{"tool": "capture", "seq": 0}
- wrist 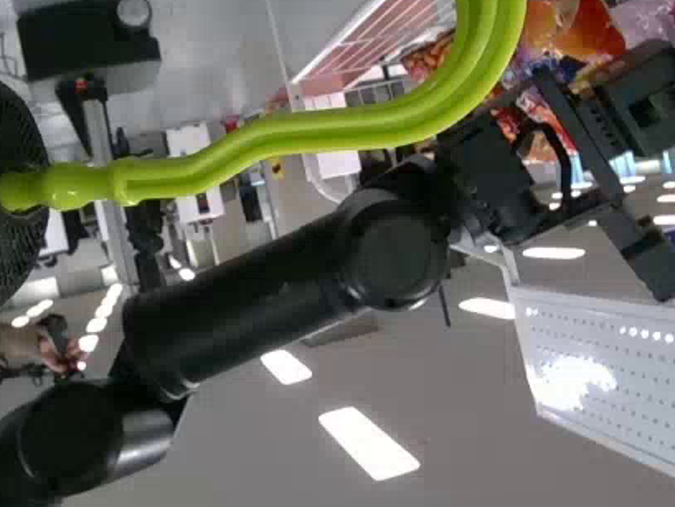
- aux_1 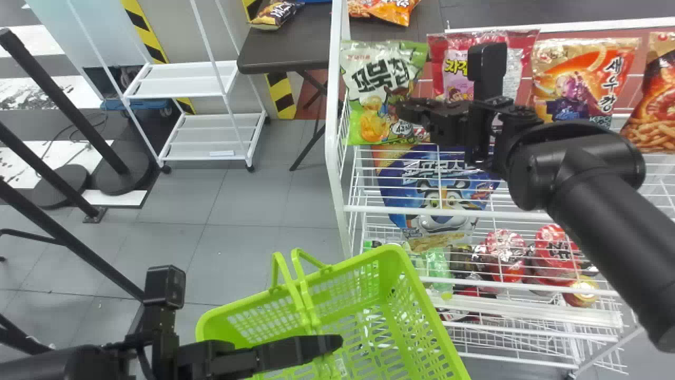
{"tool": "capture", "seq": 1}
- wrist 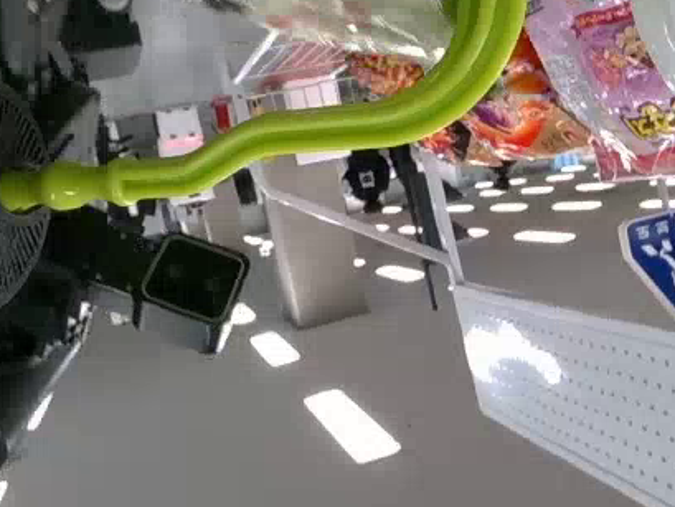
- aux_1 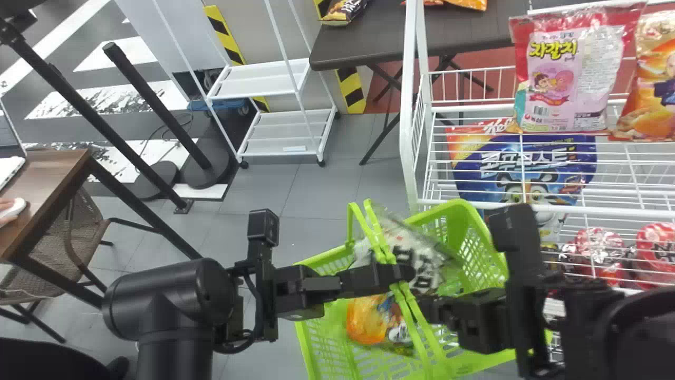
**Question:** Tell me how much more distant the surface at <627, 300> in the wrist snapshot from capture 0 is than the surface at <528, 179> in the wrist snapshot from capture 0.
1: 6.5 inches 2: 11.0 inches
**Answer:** 2

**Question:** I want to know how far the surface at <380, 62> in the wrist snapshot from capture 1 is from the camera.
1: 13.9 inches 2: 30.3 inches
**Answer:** 2

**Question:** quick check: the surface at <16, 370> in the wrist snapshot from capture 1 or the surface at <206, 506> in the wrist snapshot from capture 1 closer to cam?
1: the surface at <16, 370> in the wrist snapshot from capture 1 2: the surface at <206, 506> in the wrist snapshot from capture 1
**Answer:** 1

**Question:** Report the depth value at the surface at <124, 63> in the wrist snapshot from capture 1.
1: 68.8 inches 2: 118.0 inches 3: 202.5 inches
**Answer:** 2

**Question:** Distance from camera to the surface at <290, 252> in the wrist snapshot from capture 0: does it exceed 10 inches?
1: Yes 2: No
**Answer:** 1

